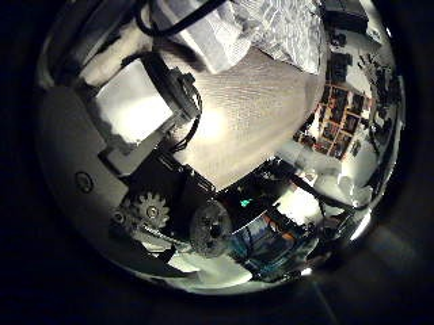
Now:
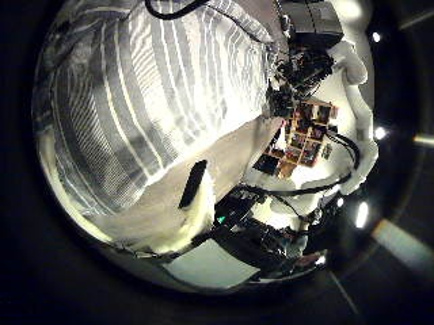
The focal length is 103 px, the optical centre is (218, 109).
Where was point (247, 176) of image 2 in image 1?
[287, 147]
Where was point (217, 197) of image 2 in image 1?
[258, 159]
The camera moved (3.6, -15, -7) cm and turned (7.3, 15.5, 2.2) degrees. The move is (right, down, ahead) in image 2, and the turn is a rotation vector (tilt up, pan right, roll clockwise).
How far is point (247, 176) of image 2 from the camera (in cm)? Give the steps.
Match in image 1: (287, 147)
Lens distortion: too large to triangulate
Depth by eye ≈ 45.7 cm
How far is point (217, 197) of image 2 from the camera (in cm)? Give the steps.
Match in image 1: (258, 159)
Lens distortion: too large to triangulate
Depth by eye ≈ 25.5 cm
